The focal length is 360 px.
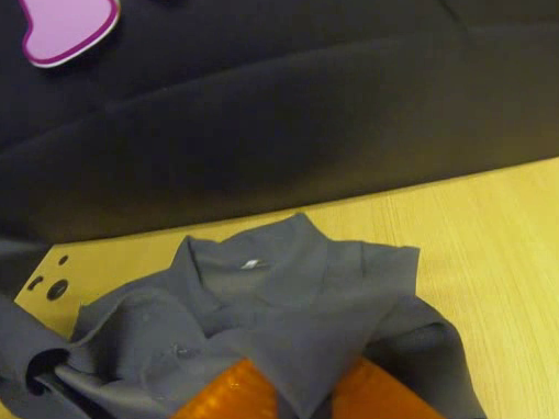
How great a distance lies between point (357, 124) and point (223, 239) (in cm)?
24.8

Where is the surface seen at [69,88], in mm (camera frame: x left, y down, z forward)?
(215, -135, 291)

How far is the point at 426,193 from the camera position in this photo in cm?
40.7

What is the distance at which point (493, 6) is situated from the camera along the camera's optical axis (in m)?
0.21

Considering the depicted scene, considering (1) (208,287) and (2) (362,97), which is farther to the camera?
(1) (208,287)

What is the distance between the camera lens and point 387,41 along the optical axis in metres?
0.25

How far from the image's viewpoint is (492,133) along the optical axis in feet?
1.07

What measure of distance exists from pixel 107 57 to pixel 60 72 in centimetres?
6.0

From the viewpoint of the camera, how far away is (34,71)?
0.882ft

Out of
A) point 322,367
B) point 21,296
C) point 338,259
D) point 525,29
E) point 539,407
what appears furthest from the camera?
point 21,296

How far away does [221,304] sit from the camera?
36.7 cm

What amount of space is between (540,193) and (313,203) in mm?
287

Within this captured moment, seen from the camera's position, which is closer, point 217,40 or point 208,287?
point 217,40

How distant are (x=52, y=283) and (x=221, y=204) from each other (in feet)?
1.24

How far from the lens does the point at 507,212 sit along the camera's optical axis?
0.33 meters

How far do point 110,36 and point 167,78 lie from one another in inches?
2.81

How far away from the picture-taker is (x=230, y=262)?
41.3 cm

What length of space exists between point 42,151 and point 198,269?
26.4 cm

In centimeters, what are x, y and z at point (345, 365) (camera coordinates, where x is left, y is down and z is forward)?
(-2.4, 6.8, 12.0)

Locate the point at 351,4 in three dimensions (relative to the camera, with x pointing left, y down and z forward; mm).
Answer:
(-55, -179, 226)

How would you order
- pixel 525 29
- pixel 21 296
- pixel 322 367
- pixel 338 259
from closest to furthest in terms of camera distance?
pixel 322 367
pixel 525 29
pixel 338 259
pixel 21 296

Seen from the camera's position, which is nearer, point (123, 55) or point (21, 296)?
point (123, 55)

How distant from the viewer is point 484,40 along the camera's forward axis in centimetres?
23.6
